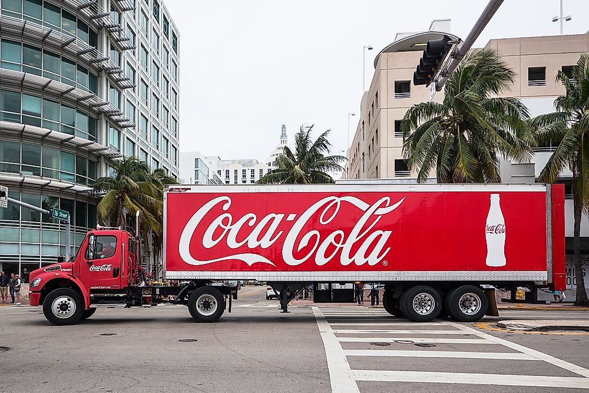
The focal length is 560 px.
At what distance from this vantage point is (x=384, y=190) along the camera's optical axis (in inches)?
636

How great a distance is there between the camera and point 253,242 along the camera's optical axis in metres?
16.0

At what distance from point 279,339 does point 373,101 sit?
37753 mm

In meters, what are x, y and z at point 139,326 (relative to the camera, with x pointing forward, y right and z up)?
(15.59, -4.31, -3.62)

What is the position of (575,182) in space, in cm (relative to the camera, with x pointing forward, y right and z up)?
(2670, 1339, 67)

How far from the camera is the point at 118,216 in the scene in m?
36.3

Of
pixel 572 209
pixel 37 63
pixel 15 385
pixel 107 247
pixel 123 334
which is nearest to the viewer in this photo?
pixel 15 385

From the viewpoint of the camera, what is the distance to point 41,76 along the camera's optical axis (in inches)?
1401

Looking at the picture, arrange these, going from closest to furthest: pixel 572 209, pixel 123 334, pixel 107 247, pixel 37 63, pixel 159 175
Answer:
pixel 123 334 < pixel 107 247 < pixel 572 209 < pixel 37 63 < pixel 159 175

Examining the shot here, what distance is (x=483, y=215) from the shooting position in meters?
16.1

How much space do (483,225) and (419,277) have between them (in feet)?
7.85

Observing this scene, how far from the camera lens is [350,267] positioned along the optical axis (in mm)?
16047

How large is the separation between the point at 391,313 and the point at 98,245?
30.6 ft

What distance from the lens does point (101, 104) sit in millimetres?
40219

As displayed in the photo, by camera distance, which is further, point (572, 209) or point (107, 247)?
point (572, 209)

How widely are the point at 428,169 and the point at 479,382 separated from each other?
17.4 meters

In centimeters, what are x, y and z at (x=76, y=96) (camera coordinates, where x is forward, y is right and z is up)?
(3812, -1482, 678)

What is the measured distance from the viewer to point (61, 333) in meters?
14.1

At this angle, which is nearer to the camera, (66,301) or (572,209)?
(66,301)

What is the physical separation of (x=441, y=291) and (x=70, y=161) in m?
30.1

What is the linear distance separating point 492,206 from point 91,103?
1247 inches

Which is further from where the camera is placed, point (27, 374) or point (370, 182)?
point (370, 182)

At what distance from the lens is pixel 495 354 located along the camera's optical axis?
10438 millimetres
